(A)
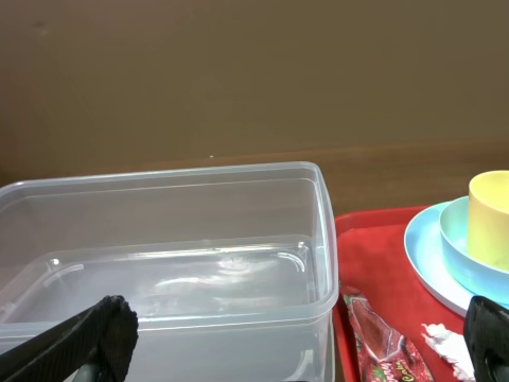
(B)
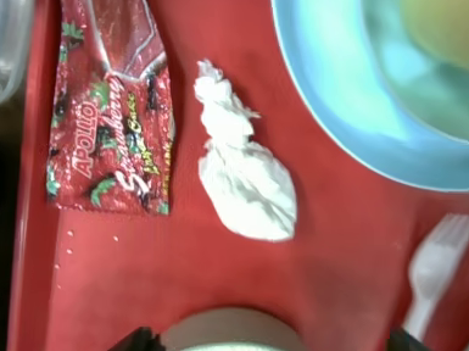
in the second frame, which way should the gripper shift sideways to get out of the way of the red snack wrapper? right
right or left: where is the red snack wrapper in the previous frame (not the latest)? right
